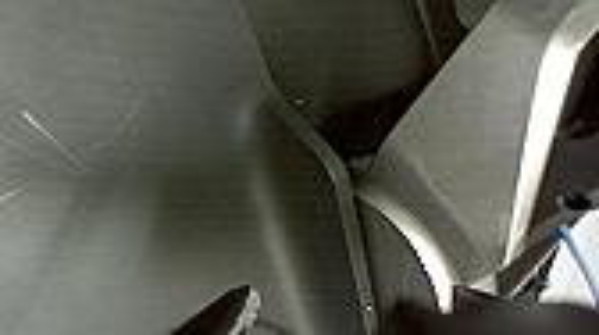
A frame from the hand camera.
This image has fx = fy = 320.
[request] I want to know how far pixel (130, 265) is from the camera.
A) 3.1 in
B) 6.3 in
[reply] B)
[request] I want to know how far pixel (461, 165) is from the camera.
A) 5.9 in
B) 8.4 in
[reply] A)
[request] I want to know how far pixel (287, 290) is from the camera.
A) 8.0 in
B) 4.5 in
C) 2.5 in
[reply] A)
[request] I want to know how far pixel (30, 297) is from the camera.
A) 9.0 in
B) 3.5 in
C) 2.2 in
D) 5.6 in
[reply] D)
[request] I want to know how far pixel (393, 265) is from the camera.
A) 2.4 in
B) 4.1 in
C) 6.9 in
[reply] C)
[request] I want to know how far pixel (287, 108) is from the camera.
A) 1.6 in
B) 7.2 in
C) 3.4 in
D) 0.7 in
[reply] B)
